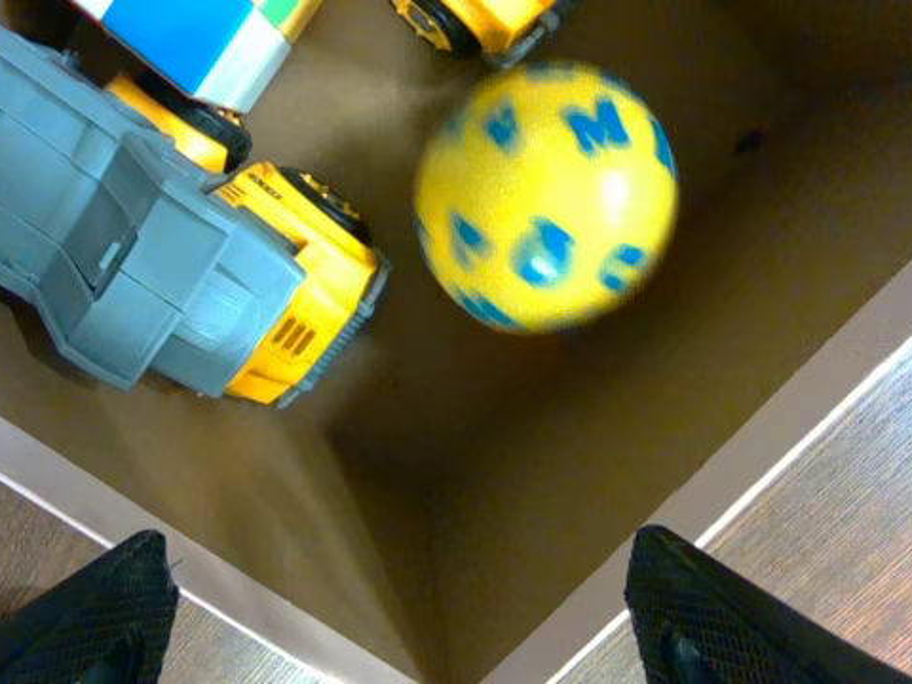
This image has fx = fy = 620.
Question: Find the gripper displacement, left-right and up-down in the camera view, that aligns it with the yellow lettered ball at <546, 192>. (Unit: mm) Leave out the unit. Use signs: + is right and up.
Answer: 31, 42

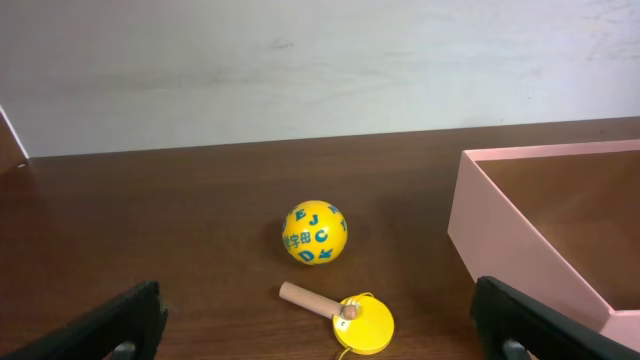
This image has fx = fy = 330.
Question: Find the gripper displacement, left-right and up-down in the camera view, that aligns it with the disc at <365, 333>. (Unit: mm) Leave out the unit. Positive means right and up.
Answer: 35, -149

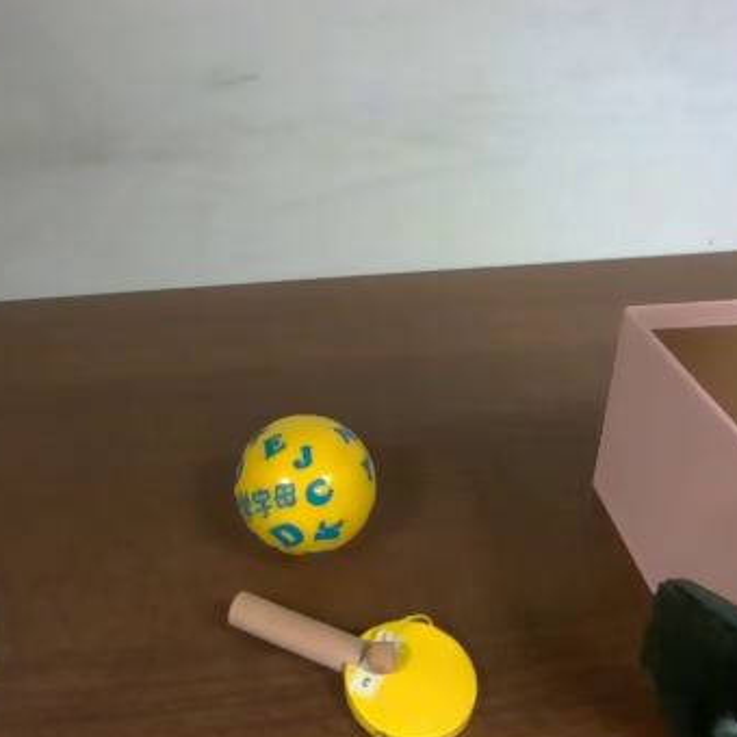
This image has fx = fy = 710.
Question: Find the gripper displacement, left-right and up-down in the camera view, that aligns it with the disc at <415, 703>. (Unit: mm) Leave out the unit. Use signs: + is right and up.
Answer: 35, -149

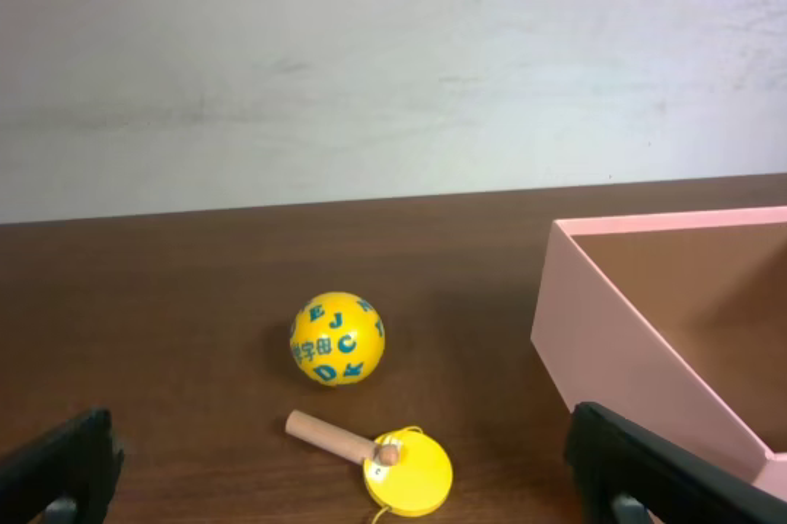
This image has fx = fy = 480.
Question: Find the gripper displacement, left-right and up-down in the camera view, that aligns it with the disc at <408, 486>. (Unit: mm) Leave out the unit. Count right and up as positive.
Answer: 34, -149

